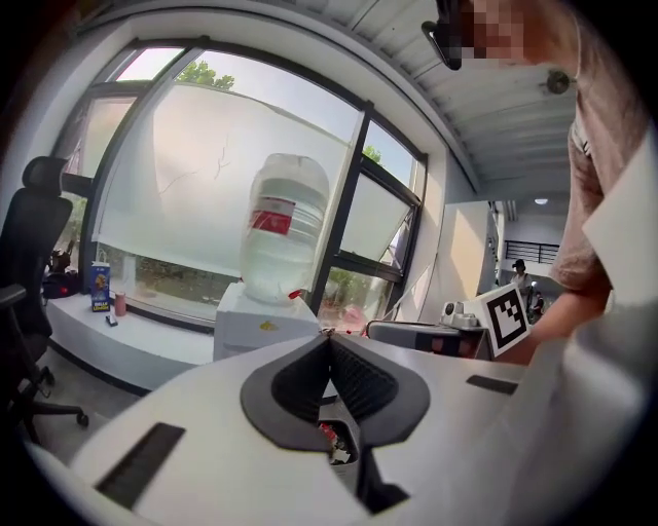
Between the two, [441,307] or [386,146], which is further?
[386,146]

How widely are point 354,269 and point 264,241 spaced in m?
0.891

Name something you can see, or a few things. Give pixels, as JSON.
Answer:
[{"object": "window", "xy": [205, 174]}]

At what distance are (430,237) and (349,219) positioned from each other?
84.3 cm

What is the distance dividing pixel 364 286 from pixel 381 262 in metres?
0.291

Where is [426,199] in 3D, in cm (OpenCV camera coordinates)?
(105.1, -65.8, 145.6)

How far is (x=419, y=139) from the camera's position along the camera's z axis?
1.325 metres

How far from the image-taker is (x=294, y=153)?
950 mm

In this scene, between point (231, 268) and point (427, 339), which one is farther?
point (231, 268)

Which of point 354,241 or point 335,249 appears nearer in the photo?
point 335,249

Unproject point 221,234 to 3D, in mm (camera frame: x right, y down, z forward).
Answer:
(-646, -157, 828)

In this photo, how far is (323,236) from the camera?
3.677ft

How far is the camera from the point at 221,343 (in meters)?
0.342

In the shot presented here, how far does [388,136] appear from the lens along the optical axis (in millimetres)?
1344

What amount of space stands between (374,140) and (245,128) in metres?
1.155

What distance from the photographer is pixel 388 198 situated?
4.520ft

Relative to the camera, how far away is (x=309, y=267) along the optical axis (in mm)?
531

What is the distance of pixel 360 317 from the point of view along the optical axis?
1574 millimetres
